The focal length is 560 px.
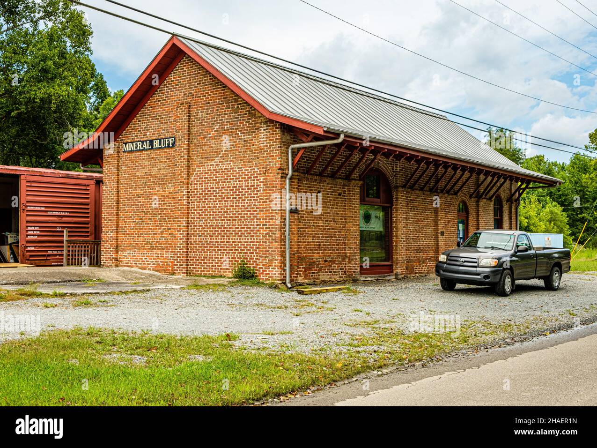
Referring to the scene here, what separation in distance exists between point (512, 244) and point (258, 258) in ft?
24.0

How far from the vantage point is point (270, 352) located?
25.1 feet

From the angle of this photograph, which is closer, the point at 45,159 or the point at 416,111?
the point at 416,111

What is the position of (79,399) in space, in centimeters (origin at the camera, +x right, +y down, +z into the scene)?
(-205, 165, 529)

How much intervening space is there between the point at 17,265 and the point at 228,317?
473 inches

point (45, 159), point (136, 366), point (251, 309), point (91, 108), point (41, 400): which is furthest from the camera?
point (91, 108)

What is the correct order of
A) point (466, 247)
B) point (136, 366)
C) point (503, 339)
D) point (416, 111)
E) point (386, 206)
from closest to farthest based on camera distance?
point (136, 366) < point (503, 339) < point (466, 247) < point (386, 206) < point (416, 111)

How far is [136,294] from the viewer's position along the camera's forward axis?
1352 cm

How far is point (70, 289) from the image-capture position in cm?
1359

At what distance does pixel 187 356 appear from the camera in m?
7.21

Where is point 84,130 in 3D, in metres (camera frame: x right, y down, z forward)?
(-13.37, -5.84, 35.20)

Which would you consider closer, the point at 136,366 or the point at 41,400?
the point at 41,400

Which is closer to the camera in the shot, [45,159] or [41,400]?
[41,400]

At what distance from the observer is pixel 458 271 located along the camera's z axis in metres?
15.7

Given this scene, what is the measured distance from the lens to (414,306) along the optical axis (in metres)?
12.8

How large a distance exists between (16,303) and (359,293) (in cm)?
830

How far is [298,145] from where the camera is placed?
1567 cm

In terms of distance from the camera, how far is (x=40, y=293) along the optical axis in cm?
1259

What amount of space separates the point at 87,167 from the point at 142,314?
58.3 feet

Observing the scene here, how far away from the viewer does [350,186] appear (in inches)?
722

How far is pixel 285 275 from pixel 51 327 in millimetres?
7869

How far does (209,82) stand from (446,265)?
9072 millimetres

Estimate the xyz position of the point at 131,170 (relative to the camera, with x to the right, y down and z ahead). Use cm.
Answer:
(-580, -184, 1954)
